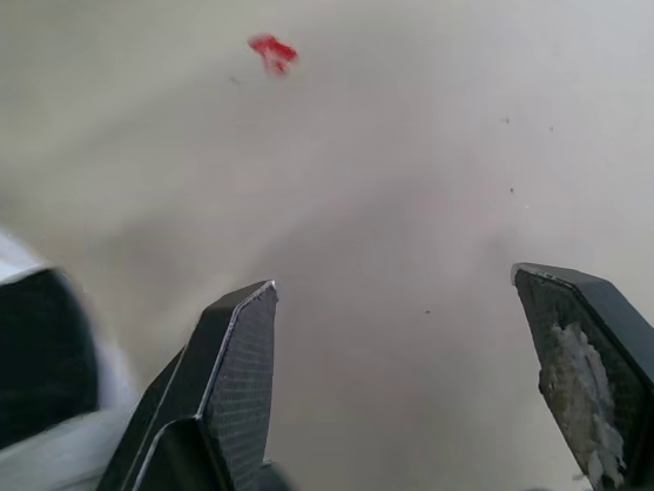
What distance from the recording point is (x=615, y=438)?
0.065 meters

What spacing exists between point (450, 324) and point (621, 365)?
1.79 inches

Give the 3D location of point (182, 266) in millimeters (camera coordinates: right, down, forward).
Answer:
(-34, 5, 111)

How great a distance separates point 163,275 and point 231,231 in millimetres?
19

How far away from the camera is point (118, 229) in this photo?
112mm

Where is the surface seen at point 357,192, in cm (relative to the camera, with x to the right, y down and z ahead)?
(0.8, -1.4, 12.1)

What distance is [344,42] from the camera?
135mm

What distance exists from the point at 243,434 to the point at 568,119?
0.123 metres

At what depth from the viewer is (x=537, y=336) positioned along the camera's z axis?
0.088m

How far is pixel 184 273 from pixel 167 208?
0.017 m

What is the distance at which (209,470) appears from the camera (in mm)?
64

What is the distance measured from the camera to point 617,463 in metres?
0.065

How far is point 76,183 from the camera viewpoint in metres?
0.115

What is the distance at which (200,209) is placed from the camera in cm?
11.7

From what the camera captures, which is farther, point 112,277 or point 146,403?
point 112,277

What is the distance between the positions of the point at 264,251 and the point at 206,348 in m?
0.046

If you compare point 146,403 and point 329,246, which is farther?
point 329,246

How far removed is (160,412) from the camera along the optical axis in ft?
0.205

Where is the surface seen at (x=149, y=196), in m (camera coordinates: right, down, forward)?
(-0.044, -0.012, 0.116)
